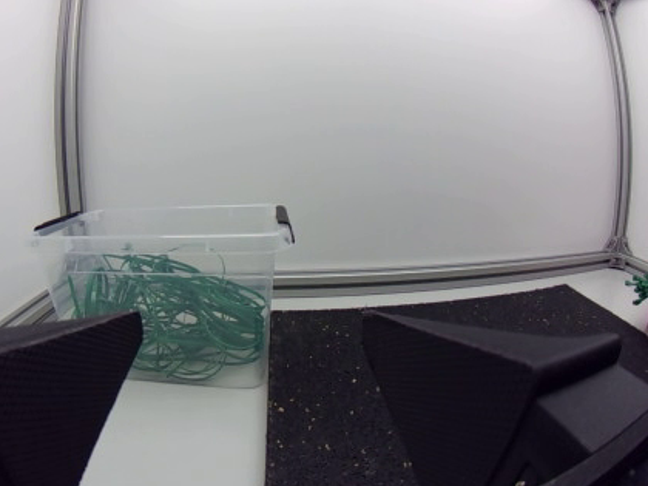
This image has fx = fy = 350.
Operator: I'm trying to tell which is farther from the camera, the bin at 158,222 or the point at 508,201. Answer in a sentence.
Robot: Between the bin at 158,222 and the point at 508,201, the object deeper in the scene is the point at 508,201.
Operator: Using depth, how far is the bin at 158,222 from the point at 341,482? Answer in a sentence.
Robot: Taking depth into account, the bin at 158,222 and the point at 341,482 are 39.1 cm apart.
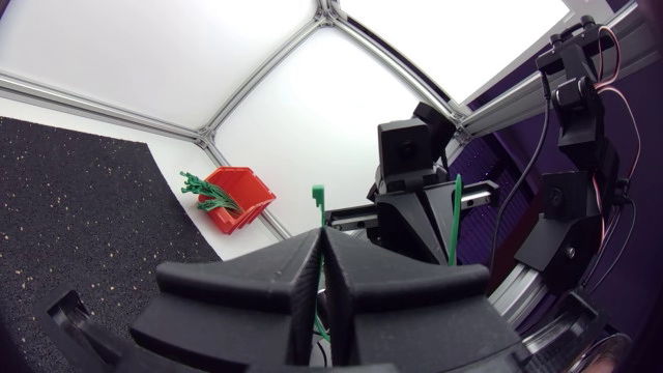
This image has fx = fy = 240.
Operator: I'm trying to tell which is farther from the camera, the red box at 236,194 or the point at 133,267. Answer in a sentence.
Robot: Between the red box at 236,194 and the point at 133,267, the object deeper in the scene is the red box at 236,194.
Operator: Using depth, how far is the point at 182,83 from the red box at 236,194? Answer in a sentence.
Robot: Taking depth into account, the point at 182,83 and the red box at 236,194 are 41.6 cm apart.
